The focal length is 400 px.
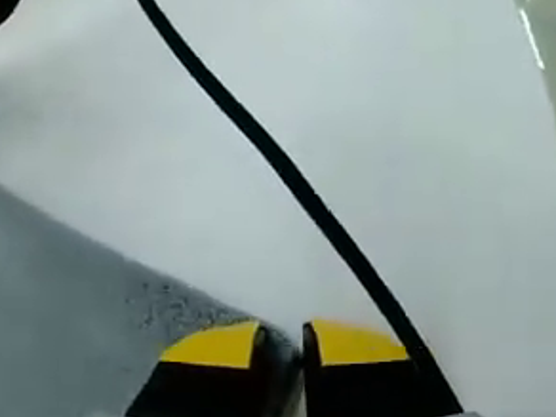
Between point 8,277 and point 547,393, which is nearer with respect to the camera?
point 547,393

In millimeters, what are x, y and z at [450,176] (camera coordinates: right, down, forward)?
(81, -13, 179)

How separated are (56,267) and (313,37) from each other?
211mm

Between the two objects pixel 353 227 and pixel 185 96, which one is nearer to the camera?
pixel 353 227

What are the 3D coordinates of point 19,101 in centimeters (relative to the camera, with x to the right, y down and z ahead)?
(-17.0, -6.1, 21.8)

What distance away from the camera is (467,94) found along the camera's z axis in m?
0.217

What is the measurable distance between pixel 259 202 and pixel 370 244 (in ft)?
0.162

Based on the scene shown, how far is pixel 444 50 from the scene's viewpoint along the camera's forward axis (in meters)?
0.246

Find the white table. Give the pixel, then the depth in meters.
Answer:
(427, 94), 0.217 meters

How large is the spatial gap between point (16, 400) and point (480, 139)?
0.801ft

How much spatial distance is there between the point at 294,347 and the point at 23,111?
210mm

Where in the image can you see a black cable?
[265, 145]

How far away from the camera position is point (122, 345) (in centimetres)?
13.3

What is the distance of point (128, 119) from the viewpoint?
0.206 metres

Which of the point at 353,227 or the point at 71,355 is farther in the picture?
the point at 353,227

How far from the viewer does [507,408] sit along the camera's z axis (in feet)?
0.372

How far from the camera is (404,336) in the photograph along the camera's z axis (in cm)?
13.1

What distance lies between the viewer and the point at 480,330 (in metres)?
0.133

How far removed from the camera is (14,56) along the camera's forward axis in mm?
255
